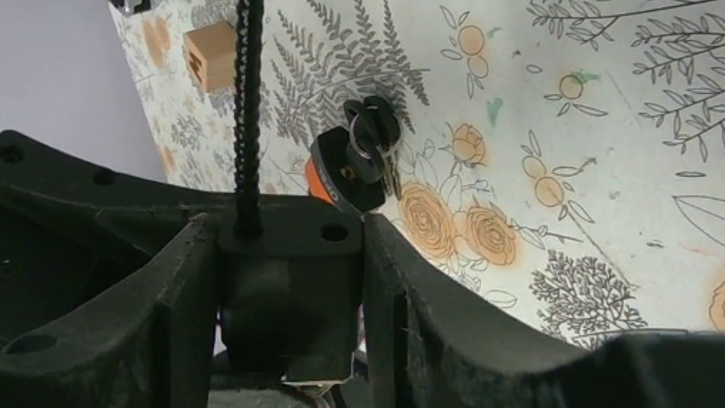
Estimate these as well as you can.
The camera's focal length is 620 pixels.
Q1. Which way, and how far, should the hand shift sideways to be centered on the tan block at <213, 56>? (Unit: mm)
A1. left 50 millimetres

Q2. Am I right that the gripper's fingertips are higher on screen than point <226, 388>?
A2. yes

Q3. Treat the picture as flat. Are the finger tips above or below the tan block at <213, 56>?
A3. below

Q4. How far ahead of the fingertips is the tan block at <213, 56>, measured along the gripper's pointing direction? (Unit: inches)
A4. 8 inches

